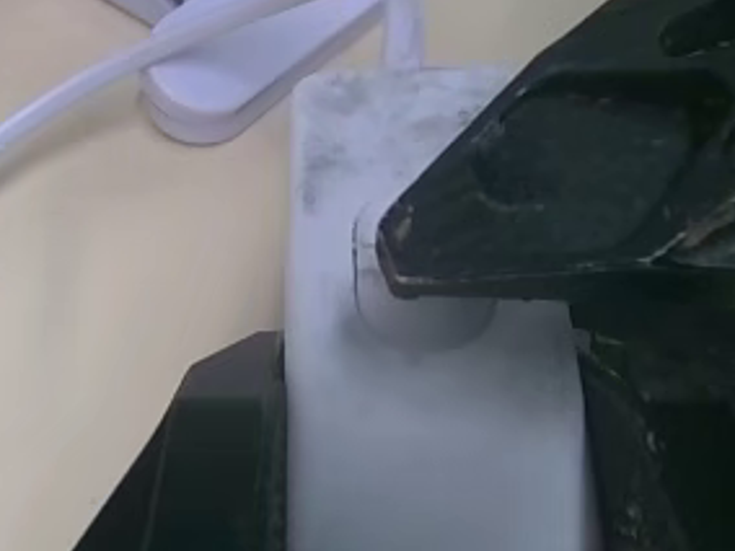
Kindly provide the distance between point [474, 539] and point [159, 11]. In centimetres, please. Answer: ~18.2 centimetres
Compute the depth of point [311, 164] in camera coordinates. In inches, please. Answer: ~3.7 inches
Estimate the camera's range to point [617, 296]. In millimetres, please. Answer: ~70 millimetres
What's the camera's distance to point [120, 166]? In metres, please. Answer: ~0.213 metres
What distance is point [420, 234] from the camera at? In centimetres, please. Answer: ~7.6 centimetres
